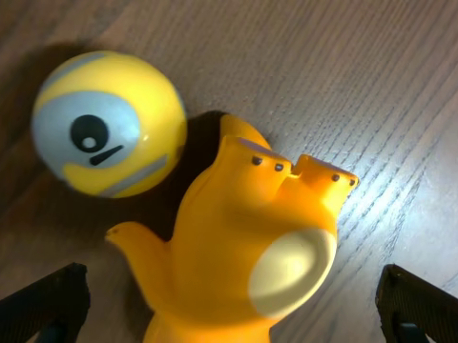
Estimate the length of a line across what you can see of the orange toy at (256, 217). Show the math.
Real span ≈ 10.6 cm
Endpoints: (149, 325), (315, 159)
Span in the image = √((315 − 149)² + (325 − 159)²) = 235 px
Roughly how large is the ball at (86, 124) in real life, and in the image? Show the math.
Real span ≈ 5.5 cm
Endpoints: (31, 124), (185, 124)
Span in the image = 185 − 31 = 154 px
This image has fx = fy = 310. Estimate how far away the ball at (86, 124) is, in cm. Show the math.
Distance = focal length × real span ÷ span in the image = 310 × 5.5 ÷ 154 = 11.1 cm
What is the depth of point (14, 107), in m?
0.152
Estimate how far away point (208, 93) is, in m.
0.162
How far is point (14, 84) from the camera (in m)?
0.151
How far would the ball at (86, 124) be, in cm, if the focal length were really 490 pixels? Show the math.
Distance = focal length × real span ÷ span in the image = 490 × 5.5 ÷ 154 = 17.5 cm
